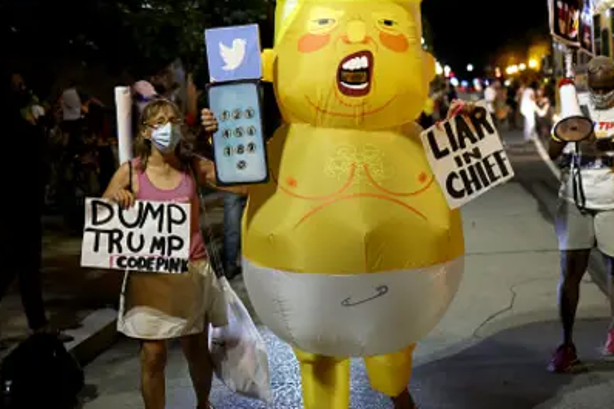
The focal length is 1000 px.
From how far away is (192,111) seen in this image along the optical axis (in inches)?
288

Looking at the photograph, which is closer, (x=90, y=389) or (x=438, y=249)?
(x=438, y=249)

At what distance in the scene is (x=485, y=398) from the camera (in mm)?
5556

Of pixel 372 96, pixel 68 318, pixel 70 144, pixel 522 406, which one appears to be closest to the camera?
pixel 372 96

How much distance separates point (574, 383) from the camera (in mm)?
5707

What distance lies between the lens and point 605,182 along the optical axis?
581 centimetres

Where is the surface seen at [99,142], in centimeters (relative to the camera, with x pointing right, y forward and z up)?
(-253, 1238, 75)

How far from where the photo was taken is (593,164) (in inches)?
230

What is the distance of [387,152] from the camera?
426cm

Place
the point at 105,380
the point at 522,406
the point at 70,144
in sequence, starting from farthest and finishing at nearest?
the point at 70,144, the point at 105,380, the point at 522,406

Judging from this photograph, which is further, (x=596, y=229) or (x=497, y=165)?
(x=596, y=229)

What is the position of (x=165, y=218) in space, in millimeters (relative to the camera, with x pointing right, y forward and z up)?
(-643, 4628, -63)

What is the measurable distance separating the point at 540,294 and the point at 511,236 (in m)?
3.18

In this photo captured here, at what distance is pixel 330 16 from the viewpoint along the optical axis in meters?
4.26

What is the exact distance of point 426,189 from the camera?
169 inches

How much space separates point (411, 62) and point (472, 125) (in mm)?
384

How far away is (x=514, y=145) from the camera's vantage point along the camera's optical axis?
87.4 feet

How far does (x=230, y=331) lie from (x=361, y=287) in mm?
985

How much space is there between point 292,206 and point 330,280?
0.36 m

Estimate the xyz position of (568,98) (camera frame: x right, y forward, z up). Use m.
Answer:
(1.47, 5.58, 0.60)

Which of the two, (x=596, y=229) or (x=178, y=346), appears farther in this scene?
(x=178, y=346)

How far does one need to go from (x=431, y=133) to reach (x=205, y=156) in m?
1.55

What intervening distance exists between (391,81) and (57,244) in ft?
24.5
